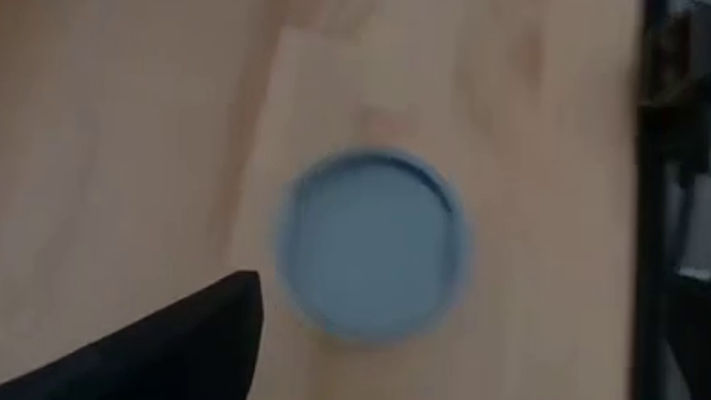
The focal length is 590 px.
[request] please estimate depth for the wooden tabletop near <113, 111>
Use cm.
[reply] I'd say 28.3 centimeters.
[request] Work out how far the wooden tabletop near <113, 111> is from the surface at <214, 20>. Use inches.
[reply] Approximately 2.6 inches.
